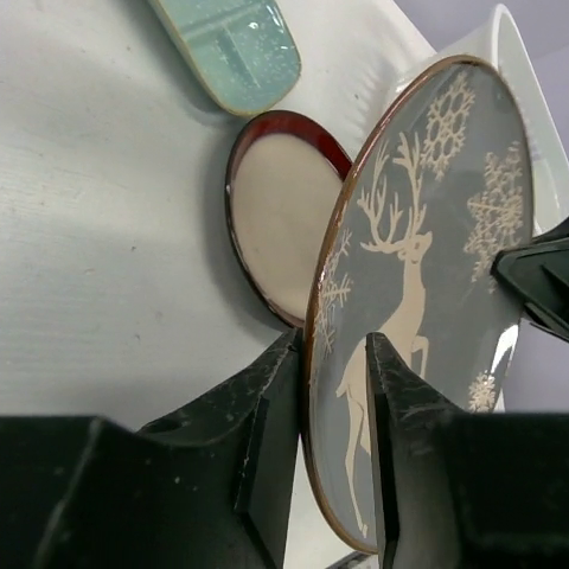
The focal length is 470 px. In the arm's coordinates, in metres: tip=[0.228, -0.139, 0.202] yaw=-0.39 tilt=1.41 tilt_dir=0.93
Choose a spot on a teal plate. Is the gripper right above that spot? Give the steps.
Teal plate: at (236, 44)
Going straight down, the gripper lands at: (328, 342)
Gap right in the image: about 0.057 m, ignoring height (the point only appears left of the landing spot because of the viewpoint)
Gap up in the image: about 0.285 m
Image right, in the arm's axes = (cos(yaw), sin(yaw)) = (cos(-0.39), sin(-0.39)) = (0.925, -0.380)
Image up, in the arm's axes = (-sin(yaw), cos(yaw)) = (0.380, 0.925)
Move = gap right * image right + gap up * image up = 0.057 * (0.925, -0.380) + 0.285 * (0.380, 0.925) = (0.161, 0.242) m
New position = tip + move = (0.228, -0.139) + (0.161, 0.242) = (0.389, 0.103) m
Distance to move = sqrt(0.161^2 + 0.242^2) = 0.291 m
Lined up (within 0.02 m)? 0.291 >= 0.02, so no
